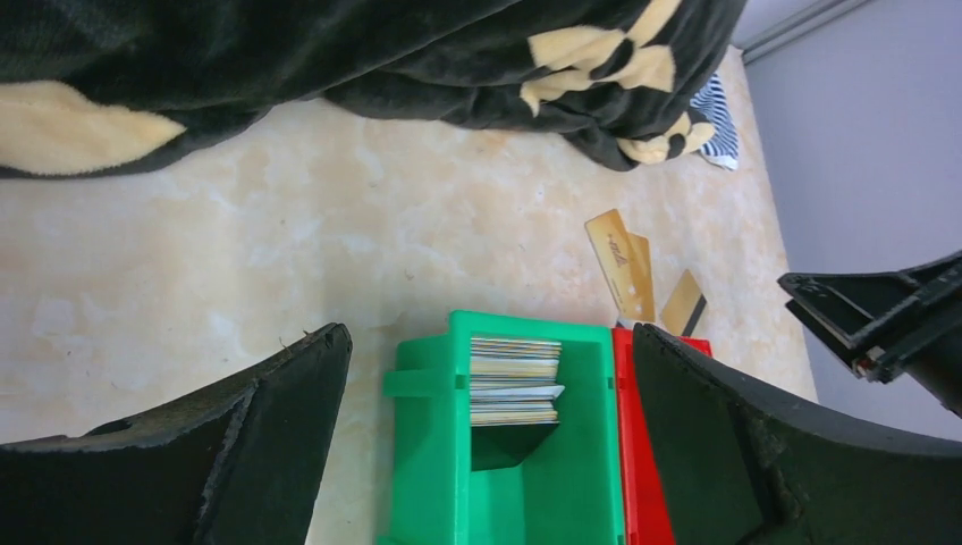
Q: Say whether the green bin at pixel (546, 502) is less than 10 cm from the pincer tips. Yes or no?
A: no
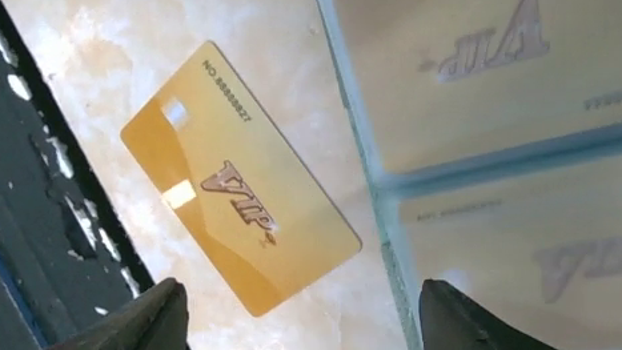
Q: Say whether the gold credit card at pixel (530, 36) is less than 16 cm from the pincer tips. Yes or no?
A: yes
